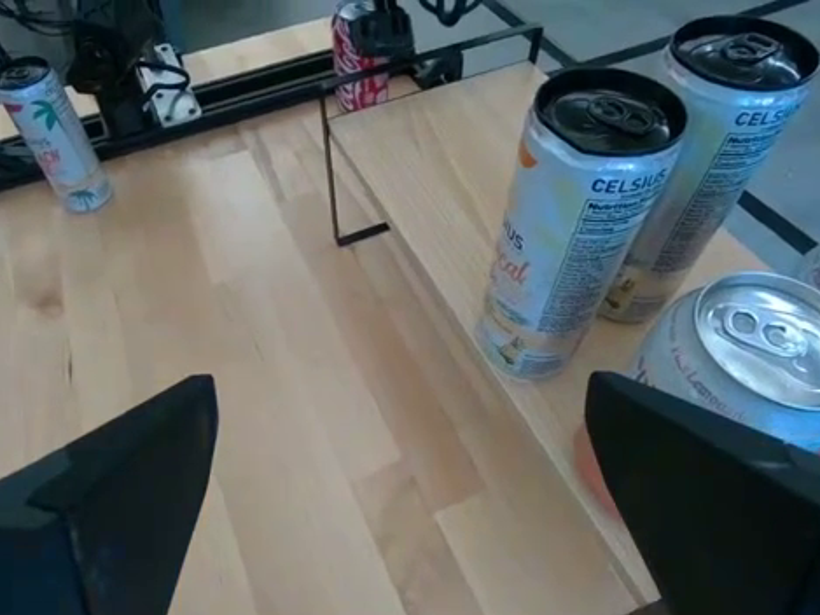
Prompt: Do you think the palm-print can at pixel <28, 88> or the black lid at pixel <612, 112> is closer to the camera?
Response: the black lid

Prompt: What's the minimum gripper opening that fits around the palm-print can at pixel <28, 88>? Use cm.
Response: 5.5 centimeters

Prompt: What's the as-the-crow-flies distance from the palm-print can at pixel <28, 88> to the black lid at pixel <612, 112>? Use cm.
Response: 50.6 centimeters

